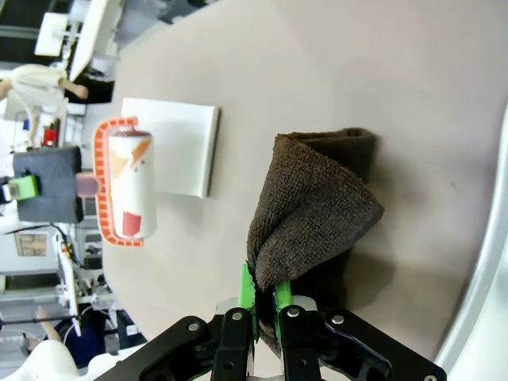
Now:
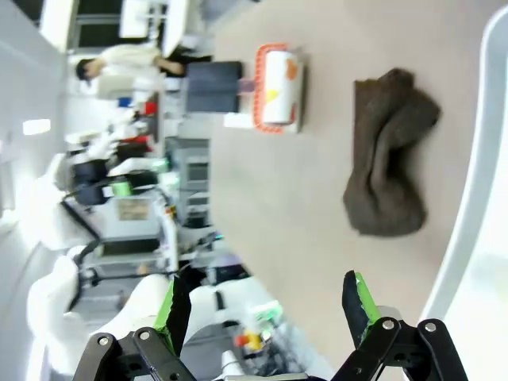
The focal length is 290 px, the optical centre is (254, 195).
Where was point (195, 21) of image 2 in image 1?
[106, 43]
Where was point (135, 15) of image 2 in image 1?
[51, 31]
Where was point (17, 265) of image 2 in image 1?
out of view
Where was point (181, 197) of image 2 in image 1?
[77, 235]
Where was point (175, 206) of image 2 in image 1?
[71, 245]
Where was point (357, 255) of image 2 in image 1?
hidden
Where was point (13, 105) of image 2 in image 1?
out of view
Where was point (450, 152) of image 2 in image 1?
[425, 255]
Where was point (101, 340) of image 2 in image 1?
on the gripper
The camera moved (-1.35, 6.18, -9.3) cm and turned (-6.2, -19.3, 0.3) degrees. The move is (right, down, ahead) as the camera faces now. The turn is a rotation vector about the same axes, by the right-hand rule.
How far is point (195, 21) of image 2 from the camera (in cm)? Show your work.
Match in image 1: (106, 43)
Lens distortion: too large to triangulate
Depth ≈ 142.5 cm
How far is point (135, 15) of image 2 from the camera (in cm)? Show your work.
Match in image 1: (51, 31)
Lens distortion: too large to triangulate
Depth ≈ 373.5 cm
